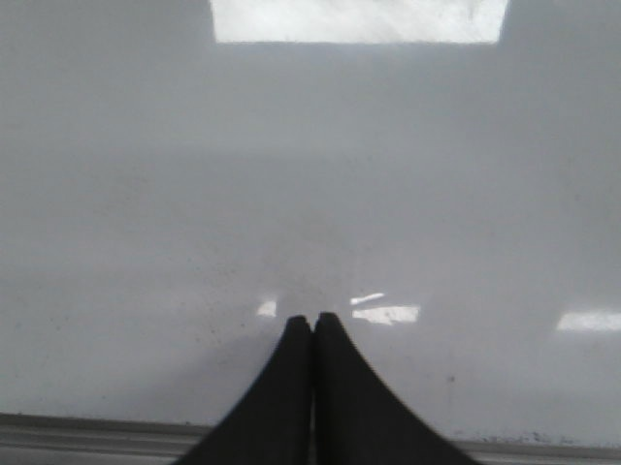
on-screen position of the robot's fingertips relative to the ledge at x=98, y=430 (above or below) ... Above.
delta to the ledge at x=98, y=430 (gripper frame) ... 2.5 inches to the left, then 1.3 inches down, then 0.4 inches forward.
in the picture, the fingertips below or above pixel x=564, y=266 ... Below.
